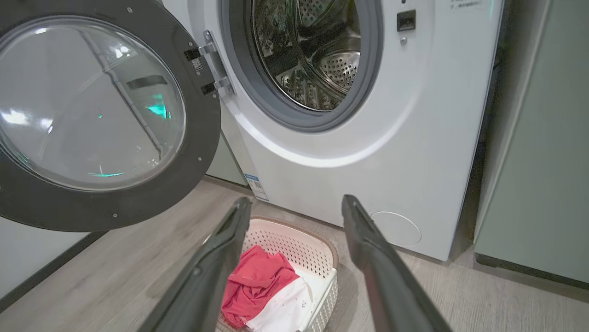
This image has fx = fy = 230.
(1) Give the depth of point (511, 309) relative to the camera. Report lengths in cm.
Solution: Estimated at 40.5 cm.
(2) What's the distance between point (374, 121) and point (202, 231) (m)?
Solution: My estimate is 0.681 m.
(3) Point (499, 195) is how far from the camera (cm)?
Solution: 33.8 cm.
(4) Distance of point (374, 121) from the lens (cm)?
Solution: Close to 39.8 cm.
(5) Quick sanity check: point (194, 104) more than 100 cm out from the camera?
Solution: no
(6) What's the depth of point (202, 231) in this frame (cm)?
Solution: Close to 79.3 cm.
